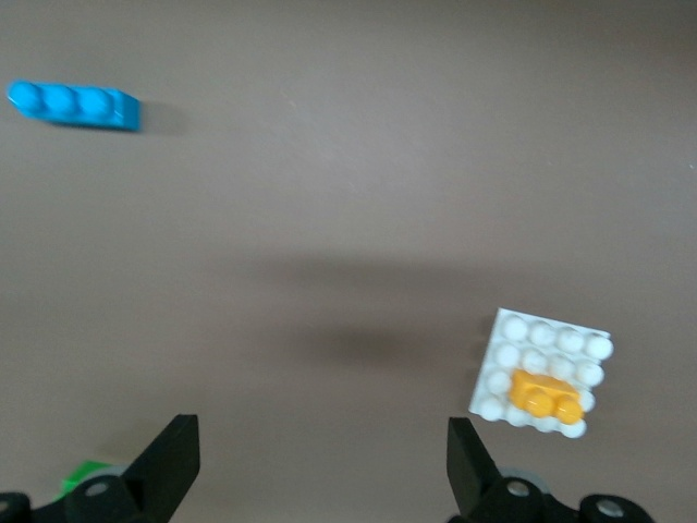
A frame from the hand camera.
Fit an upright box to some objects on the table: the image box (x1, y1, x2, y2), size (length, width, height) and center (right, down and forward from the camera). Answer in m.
- blue toy brick: [8, 81, 139, 131]; [0.094, 0.035, 0.060]; [-0.255, -0.147, 0.407] m
- white toy brick plate: [469, 308, 613, 438]; [0.128, 0.125, 0.055]; [0.215, 0.128, 0.450] m

